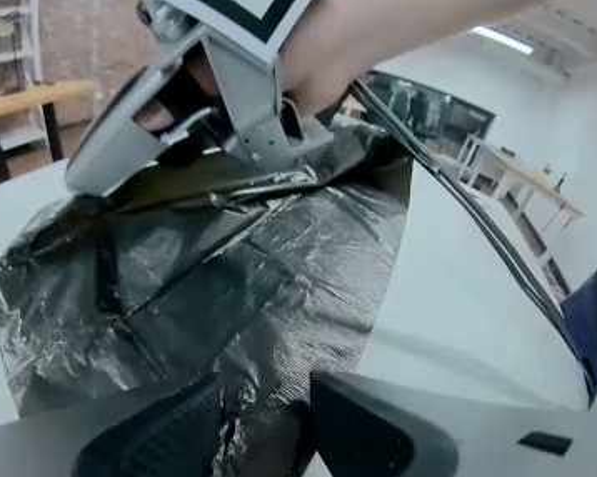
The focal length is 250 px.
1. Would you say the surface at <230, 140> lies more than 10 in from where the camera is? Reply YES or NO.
NO
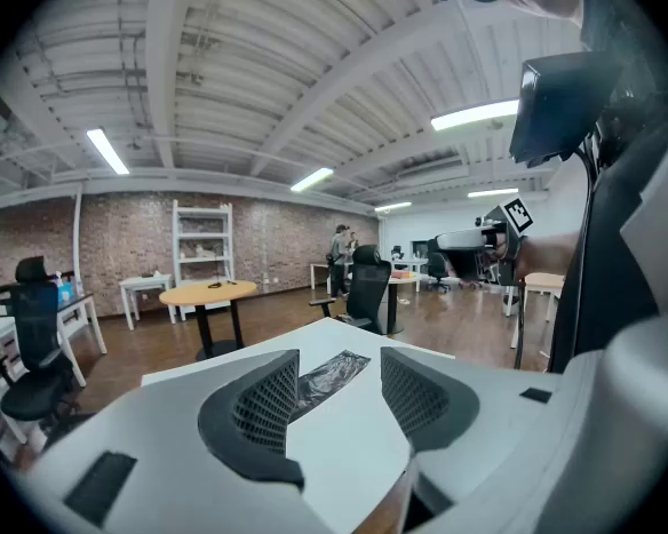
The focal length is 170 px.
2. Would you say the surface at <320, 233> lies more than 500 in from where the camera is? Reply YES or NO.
NO
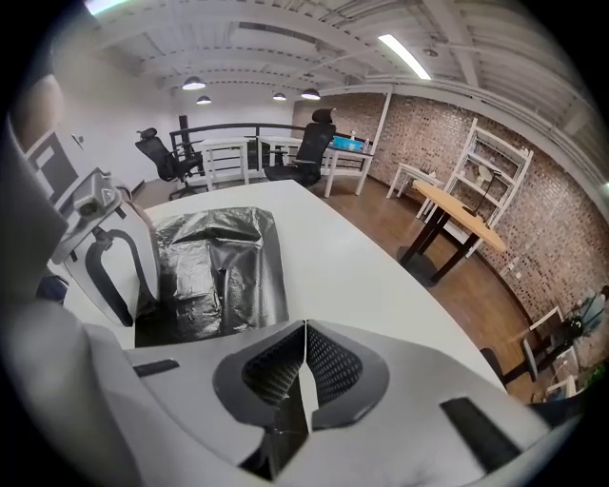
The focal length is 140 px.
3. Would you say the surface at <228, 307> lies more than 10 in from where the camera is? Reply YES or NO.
NO
